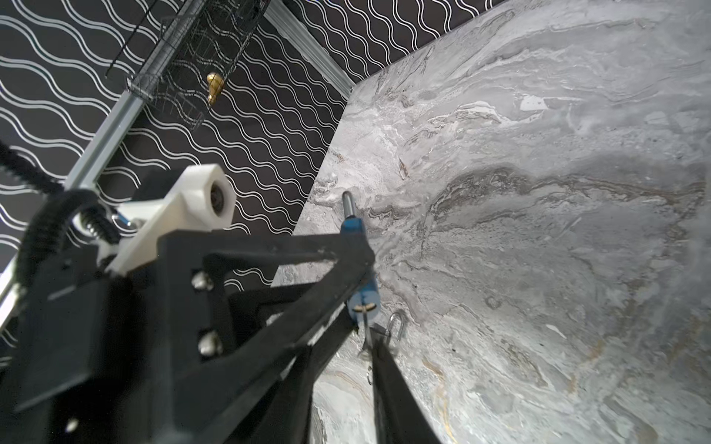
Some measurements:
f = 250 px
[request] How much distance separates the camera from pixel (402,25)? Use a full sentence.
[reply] In this image, the depth of pixel (402,25) is roughly 56.0 cm.
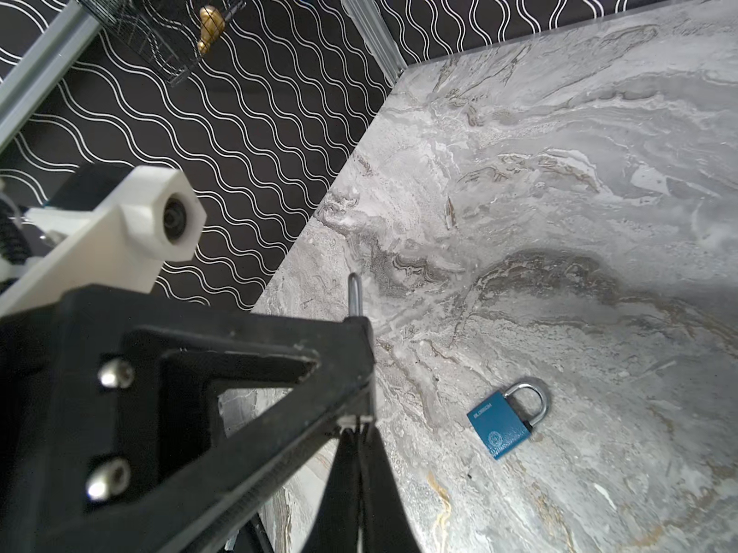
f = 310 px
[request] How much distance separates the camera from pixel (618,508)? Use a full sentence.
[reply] In this image, the depth of pixel (618,508) is roughly 20.8 cm.
